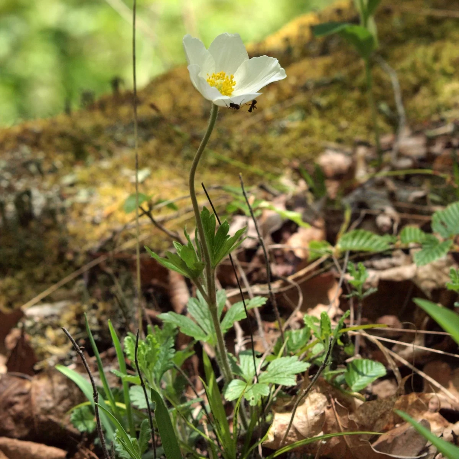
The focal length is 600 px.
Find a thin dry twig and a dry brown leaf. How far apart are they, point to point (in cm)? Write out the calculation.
Thin dry twig: pixel (266, 261), depth ≈ 36.2 cm
Dry brown leaf: pixel (300, 422), depth ≈ 34.8 cm
Gap in the image plane ≈ 9.4 cm
Depth gap = 36.2 − 34.8 = 1.4 cm
Distance = √(gap in the image plane² + depth gap²) = √(9.4² + 1.4²) = 9.5 cm
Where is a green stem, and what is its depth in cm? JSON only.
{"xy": [207, 255], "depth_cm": 31.4}
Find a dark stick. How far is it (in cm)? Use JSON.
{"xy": [243, 299], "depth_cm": 32.9}
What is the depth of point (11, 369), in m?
0.432
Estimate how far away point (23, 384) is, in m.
0.418
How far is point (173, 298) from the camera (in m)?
0.474
